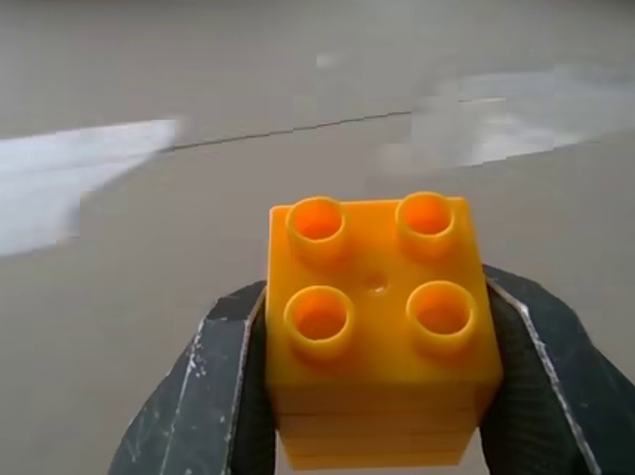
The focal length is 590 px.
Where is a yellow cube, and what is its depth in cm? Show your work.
Location: (379, 329)
Endpoints: (268, 336), (493, 326)
Size in the image = sqrt((493 - 268)^2 + (336 - 326)^2) = 225 px
Physical size: about 3.1 cm
Depth = focal length * physical size / size in the image = 590 * 3.1 / 225 = 8.1 cm
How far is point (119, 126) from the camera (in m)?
0.228
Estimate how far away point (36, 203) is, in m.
0.194
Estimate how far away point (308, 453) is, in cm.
9.2
